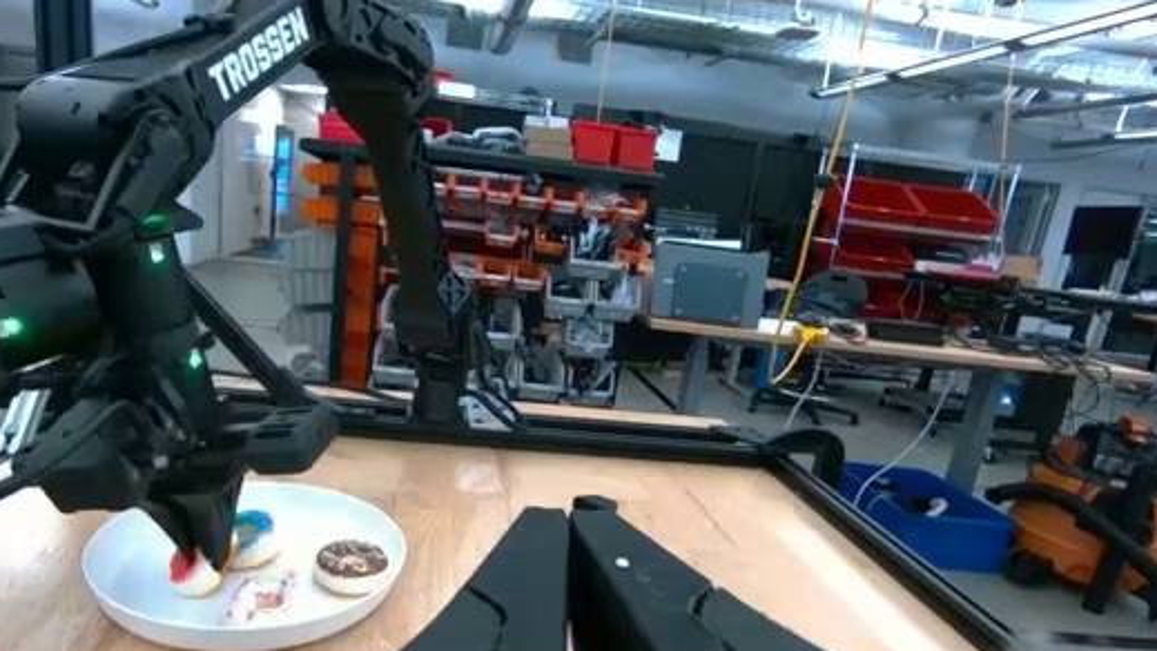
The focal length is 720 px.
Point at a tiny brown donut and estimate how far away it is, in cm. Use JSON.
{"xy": [353, 565], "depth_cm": 45.8}
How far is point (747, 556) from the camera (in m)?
0.58
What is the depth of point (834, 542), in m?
0.62
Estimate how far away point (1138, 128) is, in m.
4.72
